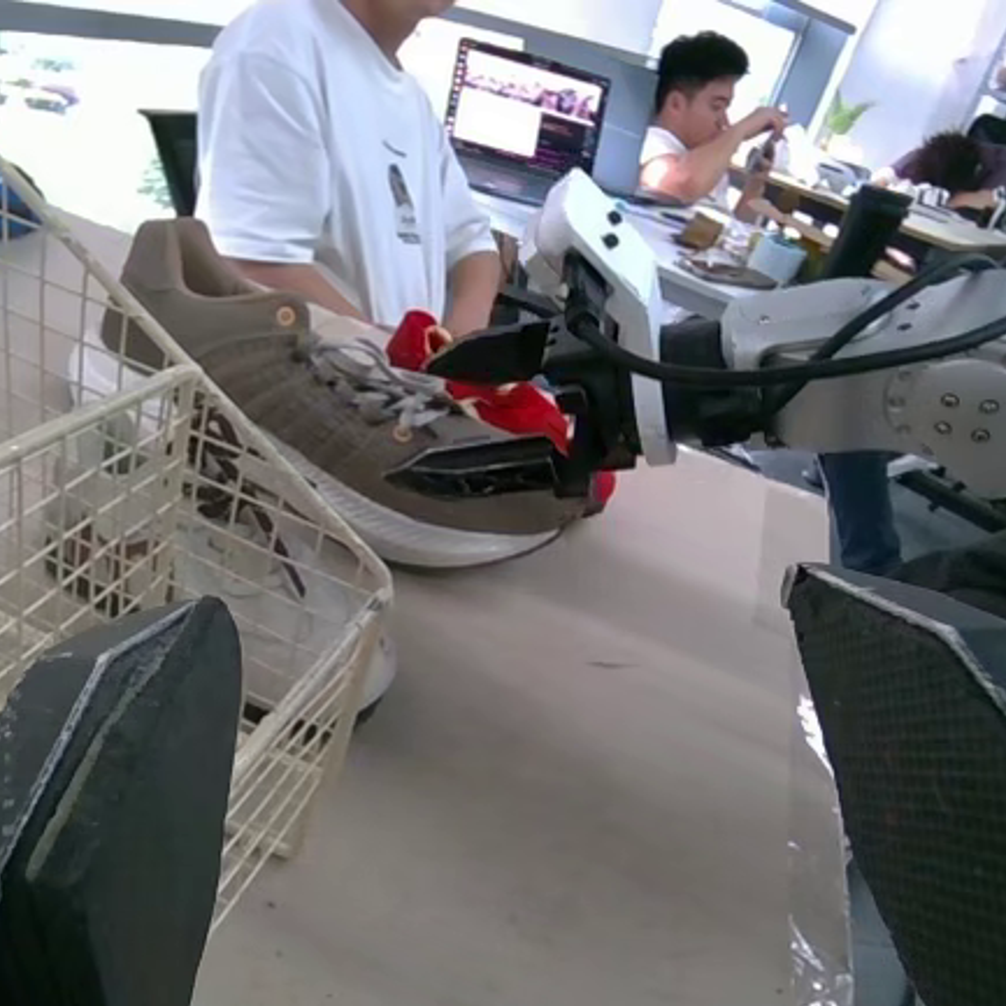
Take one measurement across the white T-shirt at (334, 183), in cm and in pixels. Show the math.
Real span ≈ 41.6 cm
Endpoints: (211, 56), (444, 296)
Span in the image = √((444 - 211)² + (296 - 56)²) = 334 px
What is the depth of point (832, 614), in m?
0.091
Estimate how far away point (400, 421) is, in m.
0.425
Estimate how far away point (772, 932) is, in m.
0.314
